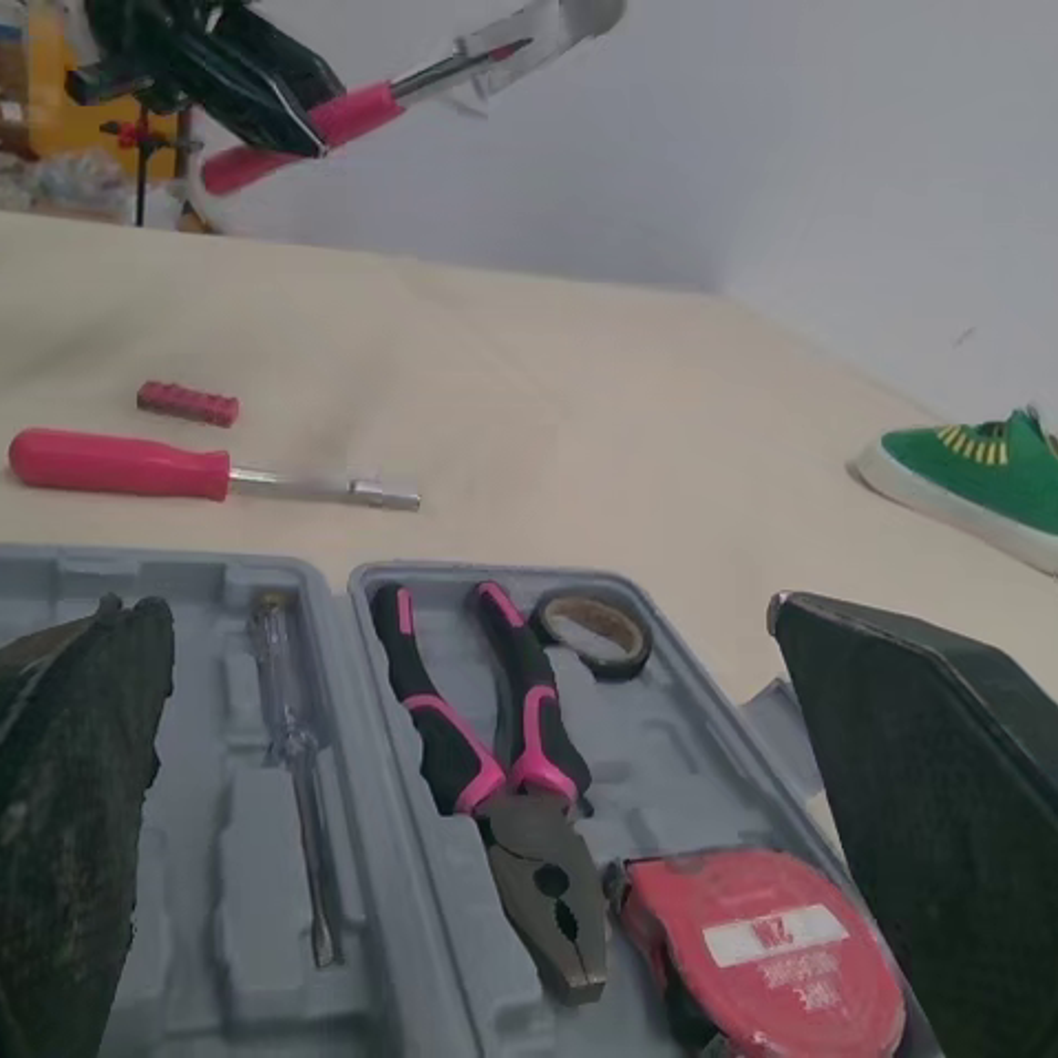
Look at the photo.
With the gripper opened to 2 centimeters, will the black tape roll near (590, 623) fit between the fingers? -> nope
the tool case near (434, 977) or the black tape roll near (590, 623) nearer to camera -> the tool case
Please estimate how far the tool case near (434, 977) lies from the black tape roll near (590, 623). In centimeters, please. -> about 16.3 centimeters
